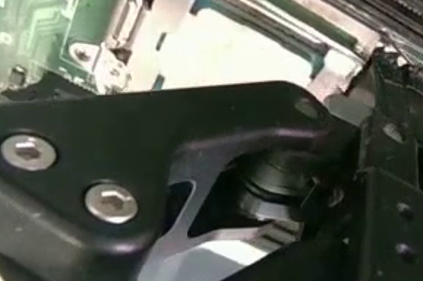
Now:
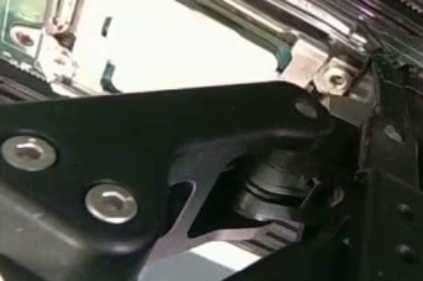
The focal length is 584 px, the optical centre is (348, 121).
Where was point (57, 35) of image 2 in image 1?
[115, 50]
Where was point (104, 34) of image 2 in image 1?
[158, 48]
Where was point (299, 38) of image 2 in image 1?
[330, 48]
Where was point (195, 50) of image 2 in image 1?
[239, 60]
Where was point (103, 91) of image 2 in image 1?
hidden
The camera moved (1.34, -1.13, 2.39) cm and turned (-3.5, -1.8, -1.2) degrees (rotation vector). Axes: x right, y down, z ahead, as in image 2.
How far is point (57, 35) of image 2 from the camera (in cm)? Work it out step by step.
Same point in image 1: (115, 50)
Lens distortion: small
Corrected for the turn = (115, 50) rotated by (3.5, 1.8, 1.2) degrees = (136, 10)
Shift in x = 136 − 57 = 79 px
Pixels from centre = 136 − 348 = -212 px
Depth = (focal length × move right − pixels from centre × move ahead) / shift = (584 × 1.34 − (-212) × 2.39) / 79 = (782.56 − (-506.68)) / 79 = 1289.24 / 79 = 16.3 cm
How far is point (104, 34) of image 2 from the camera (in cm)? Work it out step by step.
Same point in image 1: (158, 48)
Lens distortion: small
Corrected for the turn = (158, 48) rotated by (3.5, 1.8, 1.2) degrees = (178, 9)
Shift in x = 178 − 104 = 74 px
Pixels from centre = 178 − 348 = -170 px
Depth = (focal length × move right − pixels from centre × move ahead) / shift = (584 × 1.34 − (-170) × 2.39) / 74 = (782.56 − (-406.3)) / 74 = 1188.86 / 74 = 16.1 cm
